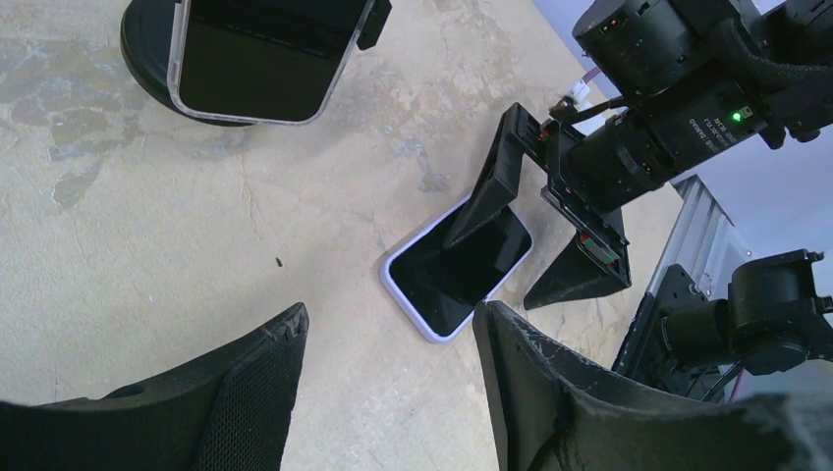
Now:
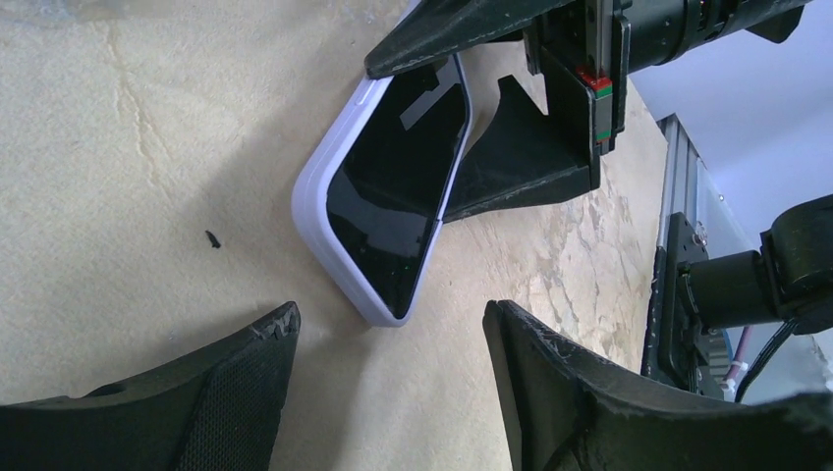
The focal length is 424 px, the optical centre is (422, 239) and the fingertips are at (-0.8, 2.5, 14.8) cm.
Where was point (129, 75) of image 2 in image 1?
[248, 179]
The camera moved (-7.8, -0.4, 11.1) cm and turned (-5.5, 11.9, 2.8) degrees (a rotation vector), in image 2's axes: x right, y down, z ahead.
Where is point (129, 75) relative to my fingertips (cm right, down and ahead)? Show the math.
In image 1: (248, 179)
Lens distortion: small
Corrected for the turn = (248, 179) rotated by (5.5, -11.9, -2.8) degrees = (125, 139)
Disparity in y = 139 − 75 = 64 px
Pixels from centre = 139 − 239 = -100 px
Depth = (focal length × move down − pixels from centre × move ahead) / disparity = (424 × (-0.4) − (-100) × 11.1) / 64 = (-169.6 − (-1110)) / 64 = 940.4 / 64 = 14.7 cm
Right of the camera ≈ -10.3 cm
Down from the camera ≈ -5.8 cm
Offset = (right, down, depth) − fingertips = (-10.3, -5.8, 14.7) − (-0.8, 2.5, 14.8) = (-9.5, -8.3, -0.1) cm
Between the fingers? no
